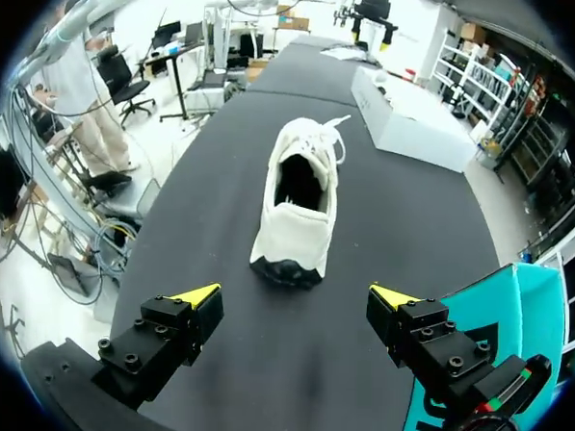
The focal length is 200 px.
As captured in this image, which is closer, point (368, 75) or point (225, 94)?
point (368, 75)

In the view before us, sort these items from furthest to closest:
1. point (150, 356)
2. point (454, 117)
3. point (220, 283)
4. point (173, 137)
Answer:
point (173, 137) → point (454, 117) → point (220, 283) → point (150, 356)

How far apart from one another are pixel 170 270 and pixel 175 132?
1.890 metres

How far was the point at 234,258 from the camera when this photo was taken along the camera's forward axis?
24.9cm

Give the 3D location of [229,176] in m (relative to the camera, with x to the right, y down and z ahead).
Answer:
(-0.097, -0.065, 0.327)

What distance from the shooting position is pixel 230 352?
0.603 ft

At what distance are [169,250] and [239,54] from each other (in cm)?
441.1

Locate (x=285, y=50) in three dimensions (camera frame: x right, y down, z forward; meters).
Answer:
(-0.026, -1.048, 0.982)

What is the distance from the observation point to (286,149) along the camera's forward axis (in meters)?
0.213

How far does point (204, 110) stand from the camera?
171.3cm

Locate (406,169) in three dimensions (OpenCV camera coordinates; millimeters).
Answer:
(256, -100, 378)

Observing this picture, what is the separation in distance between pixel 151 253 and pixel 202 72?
217.9 cm

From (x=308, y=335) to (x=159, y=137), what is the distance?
2092 mm

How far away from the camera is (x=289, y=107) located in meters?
0.480

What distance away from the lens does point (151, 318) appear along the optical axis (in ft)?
0.214

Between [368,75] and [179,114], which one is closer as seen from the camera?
[368,75]

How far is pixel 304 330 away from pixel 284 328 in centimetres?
2.3

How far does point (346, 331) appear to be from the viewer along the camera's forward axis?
0.672ft

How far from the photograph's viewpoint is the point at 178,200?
294 mm

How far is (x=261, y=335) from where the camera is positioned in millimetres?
199

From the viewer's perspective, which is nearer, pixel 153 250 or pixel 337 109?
pixel 153 250

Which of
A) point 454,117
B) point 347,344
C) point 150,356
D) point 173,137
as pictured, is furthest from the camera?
point 173,137

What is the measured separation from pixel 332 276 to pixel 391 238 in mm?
115
